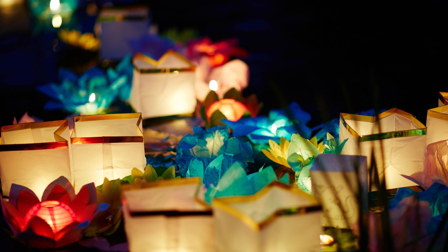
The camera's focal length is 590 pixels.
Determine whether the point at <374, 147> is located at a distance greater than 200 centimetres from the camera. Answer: No
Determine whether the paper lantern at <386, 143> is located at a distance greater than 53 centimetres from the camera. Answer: Yes
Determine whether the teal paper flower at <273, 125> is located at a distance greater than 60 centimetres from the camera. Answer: Yes
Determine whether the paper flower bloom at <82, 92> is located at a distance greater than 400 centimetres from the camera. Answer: No
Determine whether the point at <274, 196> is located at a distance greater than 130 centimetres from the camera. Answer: No
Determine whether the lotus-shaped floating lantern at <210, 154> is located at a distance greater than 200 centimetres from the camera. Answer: No
